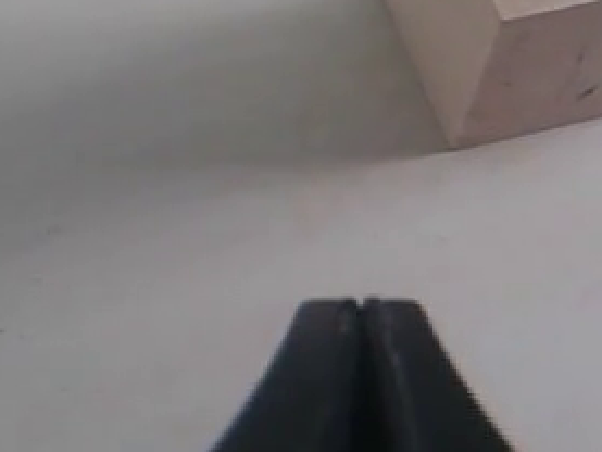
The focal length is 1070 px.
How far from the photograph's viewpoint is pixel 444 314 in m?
0.35

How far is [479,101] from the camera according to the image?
0.35m

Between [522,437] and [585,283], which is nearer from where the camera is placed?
[522,437]

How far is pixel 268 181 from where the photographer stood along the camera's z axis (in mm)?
364

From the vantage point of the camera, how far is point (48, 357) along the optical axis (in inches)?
12.98

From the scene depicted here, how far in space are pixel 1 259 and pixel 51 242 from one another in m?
0.01

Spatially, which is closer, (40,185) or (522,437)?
(522,437)

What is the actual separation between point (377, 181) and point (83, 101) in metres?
0.10

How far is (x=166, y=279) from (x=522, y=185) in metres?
0.13

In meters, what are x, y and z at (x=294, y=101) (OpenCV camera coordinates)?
(-0.002, -0.044, 0.379)

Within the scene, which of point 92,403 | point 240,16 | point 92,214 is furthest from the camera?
point 240,16

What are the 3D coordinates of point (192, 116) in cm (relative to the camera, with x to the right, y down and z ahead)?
(-3.8, -3.8, 37.3)

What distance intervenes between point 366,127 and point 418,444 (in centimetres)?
29.4

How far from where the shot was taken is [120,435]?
321 millimetres

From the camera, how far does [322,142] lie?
0.37m

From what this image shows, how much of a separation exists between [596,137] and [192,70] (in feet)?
0.49

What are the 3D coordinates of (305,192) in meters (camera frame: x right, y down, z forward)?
(0.001, -0.011, 0.363)

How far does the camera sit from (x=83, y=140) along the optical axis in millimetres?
364

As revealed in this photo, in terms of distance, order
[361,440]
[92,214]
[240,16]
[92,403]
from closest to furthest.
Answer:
1. [361,440]
2. [92,403]
3. [92,214]
4. [240,16]

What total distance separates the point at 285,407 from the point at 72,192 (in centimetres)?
27.3

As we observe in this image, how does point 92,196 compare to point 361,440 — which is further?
point 92,196

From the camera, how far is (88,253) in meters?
0.35

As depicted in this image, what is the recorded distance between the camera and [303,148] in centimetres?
37.1
